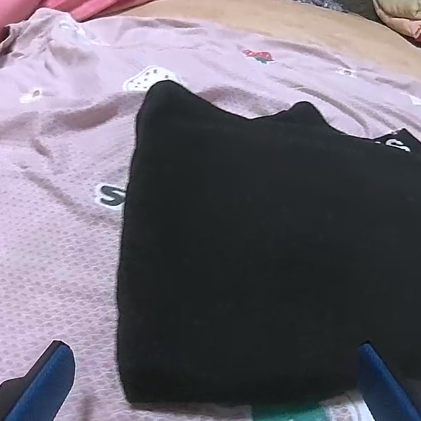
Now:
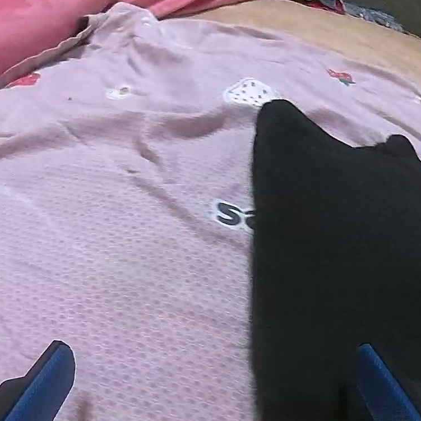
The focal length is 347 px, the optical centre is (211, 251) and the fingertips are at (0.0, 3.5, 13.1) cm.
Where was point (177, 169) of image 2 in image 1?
[67, 159]
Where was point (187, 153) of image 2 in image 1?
[77, 144]
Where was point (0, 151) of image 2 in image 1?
out of view
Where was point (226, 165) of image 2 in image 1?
[115, 150]
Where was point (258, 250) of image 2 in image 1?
[127, 226]
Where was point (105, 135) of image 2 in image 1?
[7, 137]
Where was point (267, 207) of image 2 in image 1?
[140, 185]
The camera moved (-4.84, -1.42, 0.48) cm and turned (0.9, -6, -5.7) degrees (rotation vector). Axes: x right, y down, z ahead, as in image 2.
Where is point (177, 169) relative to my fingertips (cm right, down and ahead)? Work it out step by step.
Same point in image 1: (67, 159)
Lens distortion: too large to triangulate
Depth by eye ≈ 23.1 cm
Right of the camera = (x - centre x) · depth / focal length = (177 - 211) · 23.1 / 347 = -2.3 cm
Down from the camera = (y - centre y) · depth / focal length = (169 - 251) · 23.1 / 347 = -5.5 cm
Offset = (right, down, depth) - fingertips = (-2.3, -5.5, 23.1) - (0.0, 3.5, 13.1) = (-2.3, -9.0, 10.0) cm
If I closed now, would that point be between the fingertips? no
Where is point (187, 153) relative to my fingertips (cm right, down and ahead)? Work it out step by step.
Same point in image 1: (77, 144)
Lens distortion: too large to triangulate
Depth by eye ≈ 24.1 cm
Right of the camera ≈ -1.8 cm
Down from the camera ≈ -7.0 cm
Offset = (right, down, depth) - fingertips = (-1.8, -7.0, 24.1) - (0.0, 3.5, 13.1) = (-1.8, -10.5, 11.0) cm
If I closed now, would that point be between the fingertips? no
